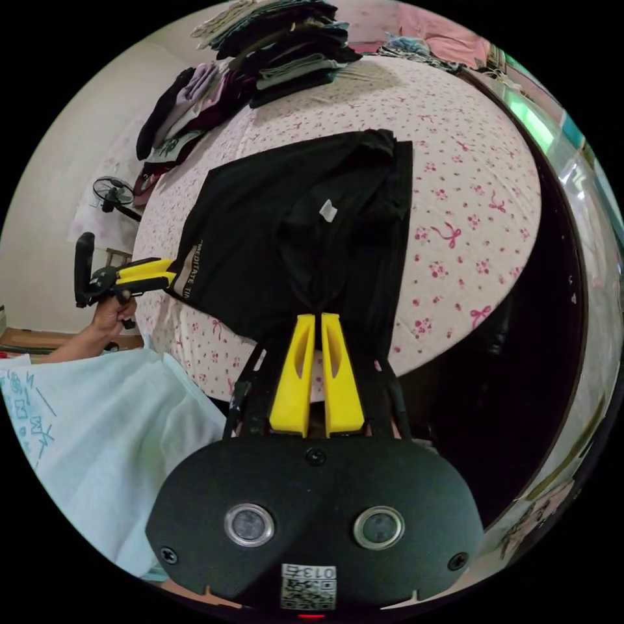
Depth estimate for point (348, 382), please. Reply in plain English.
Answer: 2.9 inches or so.
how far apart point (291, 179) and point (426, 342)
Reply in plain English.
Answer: Approximately 9.8 inches.
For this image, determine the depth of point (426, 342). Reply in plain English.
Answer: Somewhere near 5.6 inches.
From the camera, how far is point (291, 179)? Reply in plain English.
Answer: That's 7.9 inches.
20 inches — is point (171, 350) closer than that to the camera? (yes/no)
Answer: yes
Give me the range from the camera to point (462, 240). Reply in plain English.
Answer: Maybe 5.2 inches.
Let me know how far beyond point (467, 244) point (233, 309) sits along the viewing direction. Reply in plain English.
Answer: About 3.5 inches further away.
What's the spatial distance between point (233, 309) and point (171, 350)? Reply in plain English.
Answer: I get 8.1 inches.
